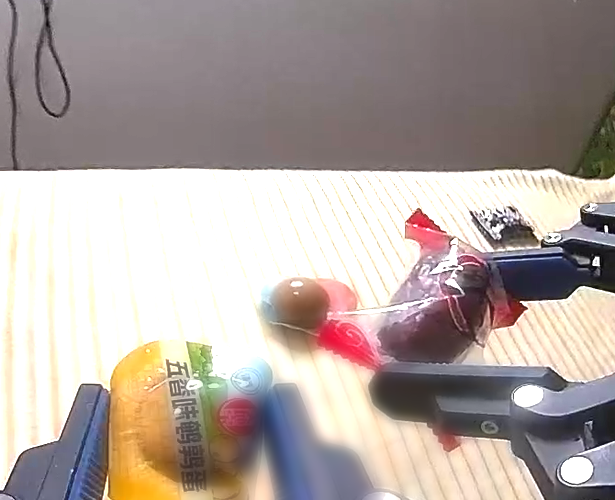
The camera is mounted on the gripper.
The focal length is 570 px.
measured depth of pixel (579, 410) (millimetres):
117
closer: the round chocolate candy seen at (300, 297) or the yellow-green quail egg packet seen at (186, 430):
yellow-green quail egg packet
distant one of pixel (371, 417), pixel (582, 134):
pixel (582, 134)
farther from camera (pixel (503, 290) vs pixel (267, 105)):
pixel (267, 105)
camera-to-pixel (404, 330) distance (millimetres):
164
